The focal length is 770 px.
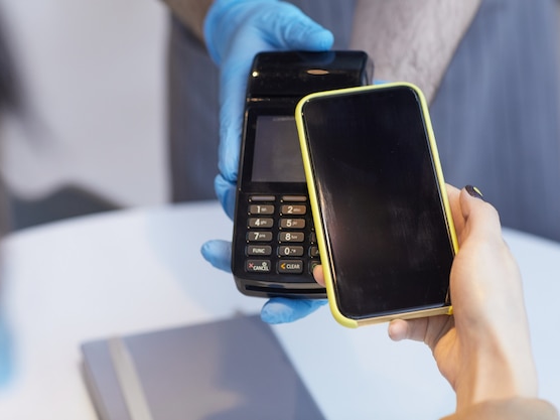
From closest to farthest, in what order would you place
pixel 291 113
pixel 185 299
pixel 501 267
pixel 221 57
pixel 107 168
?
pixel 501 267 < pixel 291 113 < pixel 185 299 < pixel 221 57 < pixel 107 168

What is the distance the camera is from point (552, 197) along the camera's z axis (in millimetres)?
1142

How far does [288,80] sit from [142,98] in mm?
1264

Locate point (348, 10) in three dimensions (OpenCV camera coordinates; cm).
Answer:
(9, -26, 102)

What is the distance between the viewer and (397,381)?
613 millimetres

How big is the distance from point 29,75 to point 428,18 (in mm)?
1154

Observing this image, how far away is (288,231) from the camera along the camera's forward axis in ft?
1.79

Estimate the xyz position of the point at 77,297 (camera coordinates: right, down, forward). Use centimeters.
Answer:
(-19, 8, 71)

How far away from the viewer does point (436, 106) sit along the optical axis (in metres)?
0.92

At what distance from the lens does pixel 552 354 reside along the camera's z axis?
63cm

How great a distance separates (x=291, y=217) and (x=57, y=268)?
0.98 ft

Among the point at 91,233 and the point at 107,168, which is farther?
the point at 107,168

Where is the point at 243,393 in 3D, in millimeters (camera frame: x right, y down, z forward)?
(-27, 137, 576)

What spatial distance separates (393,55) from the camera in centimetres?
85

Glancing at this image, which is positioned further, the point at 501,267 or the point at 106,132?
the point at 106,132

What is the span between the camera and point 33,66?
1.80 metres

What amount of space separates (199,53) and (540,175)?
517 millimetres

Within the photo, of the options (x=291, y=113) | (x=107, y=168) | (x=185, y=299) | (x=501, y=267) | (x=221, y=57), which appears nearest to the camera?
(x=501, y=267)

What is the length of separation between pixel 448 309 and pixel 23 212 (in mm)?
1321

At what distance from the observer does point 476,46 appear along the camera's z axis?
1.05 m

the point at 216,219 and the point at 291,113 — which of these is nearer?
the point at 291,113

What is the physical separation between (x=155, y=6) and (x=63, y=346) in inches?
54.7

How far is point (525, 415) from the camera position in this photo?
0.40 m
